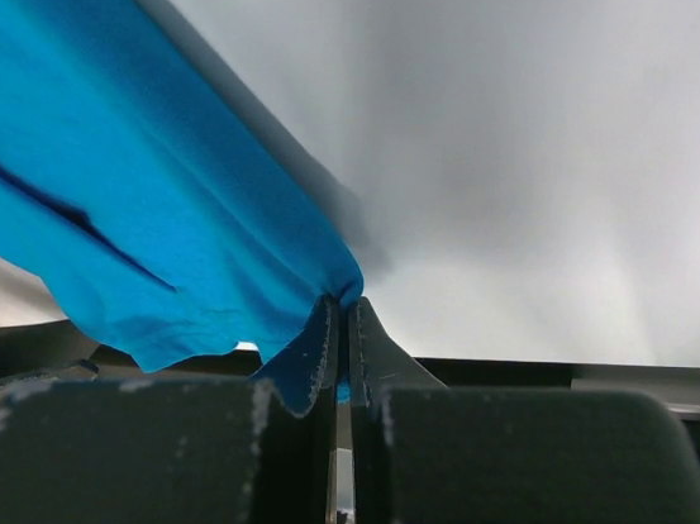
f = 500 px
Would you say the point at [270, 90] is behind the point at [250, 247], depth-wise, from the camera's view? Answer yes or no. No
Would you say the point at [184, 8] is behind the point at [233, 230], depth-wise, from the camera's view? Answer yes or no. No
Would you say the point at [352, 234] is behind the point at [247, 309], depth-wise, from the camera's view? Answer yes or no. No
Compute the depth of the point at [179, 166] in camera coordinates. 16.5 cm
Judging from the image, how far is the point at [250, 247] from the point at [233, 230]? 0.9 cm
